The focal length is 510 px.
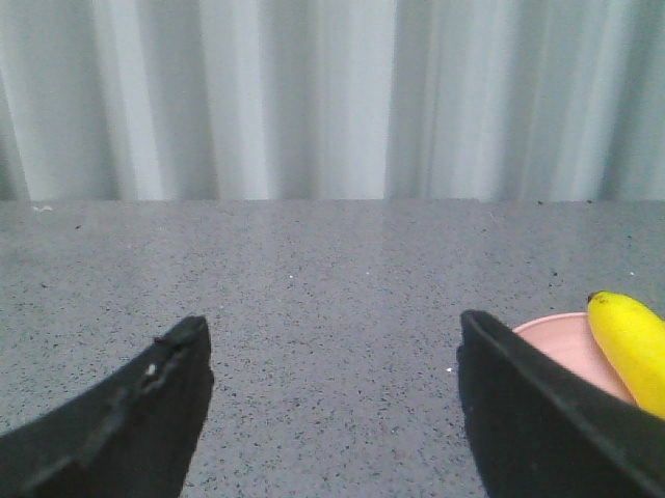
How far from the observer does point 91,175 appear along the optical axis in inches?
27.84

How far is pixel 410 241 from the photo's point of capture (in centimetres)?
58.2

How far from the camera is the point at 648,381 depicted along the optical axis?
30.9 centimetres

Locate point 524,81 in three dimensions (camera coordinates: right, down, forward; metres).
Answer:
(0.236, -0.182, 0.639)

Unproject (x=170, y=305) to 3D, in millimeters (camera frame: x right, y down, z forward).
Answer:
(-144, 69, 457)

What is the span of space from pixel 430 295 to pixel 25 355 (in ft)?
1.10

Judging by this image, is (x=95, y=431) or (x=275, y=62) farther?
(x=275, y=62)

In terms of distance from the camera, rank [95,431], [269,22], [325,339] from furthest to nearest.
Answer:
[269,22] > [325,339] > [95,431]

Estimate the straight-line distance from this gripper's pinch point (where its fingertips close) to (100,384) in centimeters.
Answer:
5.1

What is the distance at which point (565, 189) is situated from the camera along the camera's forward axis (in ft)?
2.27

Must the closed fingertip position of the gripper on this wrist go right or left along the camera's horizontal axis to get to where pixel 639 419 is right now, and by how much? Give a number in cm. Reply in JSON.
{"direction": "right", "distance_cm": 4.2}

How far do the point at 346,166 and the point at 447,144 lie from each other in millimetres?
137

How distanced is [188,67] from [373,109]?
23.9 centimetres

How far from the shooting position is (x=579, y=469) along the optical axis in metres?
0.07

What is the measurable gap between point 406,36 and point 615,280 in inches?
14.21

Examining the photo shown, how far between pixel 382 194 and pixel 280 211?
14.9 cm

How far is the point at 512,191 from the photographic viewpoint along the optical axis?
69.8 cm

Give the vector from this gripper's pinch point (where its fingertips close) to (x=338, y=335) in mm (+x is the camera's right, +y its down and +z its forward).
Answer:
(4, 54, 298)

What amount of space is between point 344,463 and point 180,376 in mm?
238

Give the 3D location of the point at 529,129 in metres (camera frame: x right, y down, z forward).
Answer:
(0.252, -0.128, 0.663)

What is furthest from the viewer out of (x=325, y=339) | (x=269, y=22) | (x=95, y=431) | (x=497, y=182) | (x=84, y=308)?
(x=497, y=182)

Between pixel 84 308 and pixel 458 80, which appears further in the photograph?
pixel 458 80

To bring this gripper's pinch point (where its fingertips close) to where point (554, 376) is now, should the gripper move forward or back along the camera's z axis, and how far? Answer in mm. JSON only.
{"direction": "back", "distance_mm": 32}

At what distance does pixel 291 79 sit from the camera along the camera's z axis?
2.138ft

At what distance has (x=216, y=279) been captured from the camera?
0.50 metres

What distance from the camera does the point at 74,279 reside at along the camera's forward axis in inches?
19.67

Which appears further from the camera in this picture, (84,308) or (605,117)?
(605,117)
